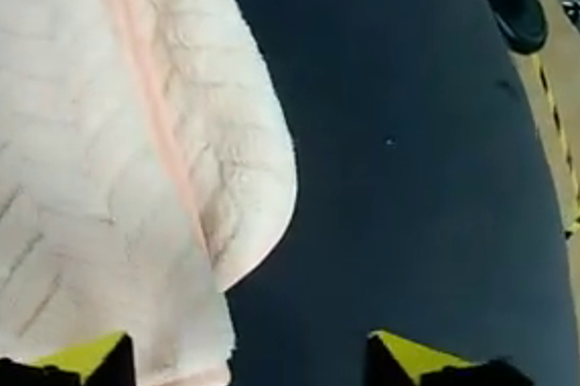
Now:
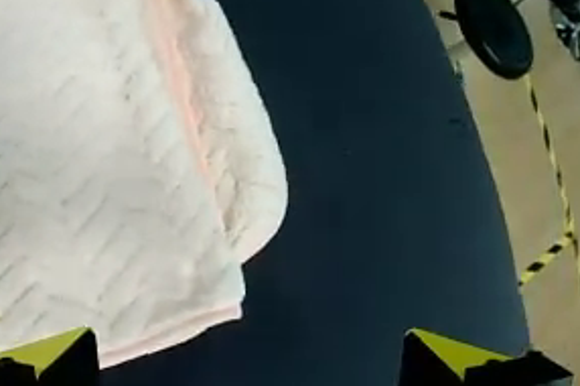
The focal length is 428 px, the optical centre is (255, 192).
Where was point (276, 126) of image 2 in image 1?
[278, 85]
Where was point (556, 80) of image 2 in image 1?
[565, 59]
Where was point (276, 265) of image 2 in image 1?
[281, 285]
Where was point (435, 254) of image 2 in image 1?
[487, 258]
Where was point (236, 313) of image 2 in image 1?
[218, 379]
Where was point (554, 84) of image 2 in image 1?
[563, 63]
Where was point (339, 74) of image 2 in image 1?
[361, 17]
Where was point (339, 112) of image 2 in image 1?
[364, 67]
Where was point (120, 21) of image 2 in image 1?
out of view
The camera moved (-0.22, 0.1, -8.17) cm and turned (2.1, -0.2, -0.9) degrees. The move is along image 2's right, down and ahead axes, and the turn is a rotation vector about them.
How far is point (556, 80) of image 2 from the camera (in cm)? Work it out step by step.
Match in image 1: (565, 59)
Lens distortion: too large to triangulate
Depth ≈ 153.8 cm
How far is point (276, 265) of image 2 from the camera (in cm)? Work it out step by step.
Match in image 1: (281, 285)
Lens distortion: small
Corrected for the turn = (281, 285) rotated by (-2.1, 0.2, 0.9) degrees = (281, 302)
Disparity in y = 302 − 265 = 37 px
Pixels from centre = 302 − 192 = 110 px
Depth = (focal length × move down − pixels from centre × move ahead) / disparity = (428 × 0.1 − 110 × (-8.17)) / 37 = (42.8 − (-898.7)) / 37 = 941.5 / 37 = 25.4 cm
